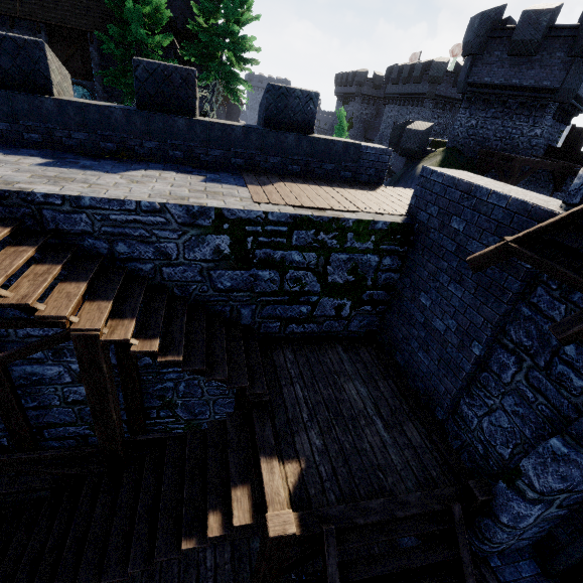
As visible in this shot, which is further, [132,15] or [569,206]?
[132,15]

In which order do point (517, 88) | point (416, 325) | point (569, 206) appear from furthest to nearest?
point (517, 88)
point (416, 325)
point (569, 206)

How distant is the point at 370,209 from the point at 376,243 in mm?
796

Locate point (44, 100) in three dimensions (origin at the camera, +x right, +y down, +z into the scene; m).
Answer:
(-5.26, -4.07, 6.97)

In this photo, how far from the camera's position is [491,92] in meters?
19.0

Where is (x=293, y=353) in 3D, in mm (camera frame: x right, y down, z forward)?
(40, 1338, 6834)

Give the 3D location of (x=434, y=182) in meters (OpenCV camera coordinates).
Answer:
(2.64, -2.00, 6.04)

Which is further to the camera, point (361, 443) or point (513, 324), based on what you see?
point (361, 443)

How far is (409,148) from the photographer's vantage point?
22.8m

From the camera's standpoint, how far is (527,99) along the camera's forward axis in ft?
59.2

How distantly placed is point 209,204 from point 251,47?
76.4 feet

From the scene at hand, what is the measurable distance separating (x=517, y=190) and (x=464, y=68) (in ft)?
65.3

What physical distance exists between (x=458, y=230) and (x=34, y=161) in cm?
796

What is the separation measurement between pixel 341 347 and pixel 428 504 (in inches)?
135

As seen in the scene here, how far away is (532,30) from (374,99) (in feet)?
130

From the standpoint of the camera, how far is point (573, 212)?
10.9 feet

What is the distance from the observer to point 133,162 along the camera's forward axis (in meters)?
7.58

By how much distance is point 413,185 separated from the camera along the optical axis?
2074 cm

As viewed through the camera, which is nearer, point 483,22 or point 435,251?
point 435,251

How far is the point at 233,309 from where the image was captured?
257 inches

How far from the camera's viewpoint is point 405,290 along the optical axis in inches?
268

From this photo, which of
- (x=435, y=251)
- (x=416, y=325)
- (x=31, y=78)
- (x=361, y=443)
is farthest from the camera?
(x=31, y=78)

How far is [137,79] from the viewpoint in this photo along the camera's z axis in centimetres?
735
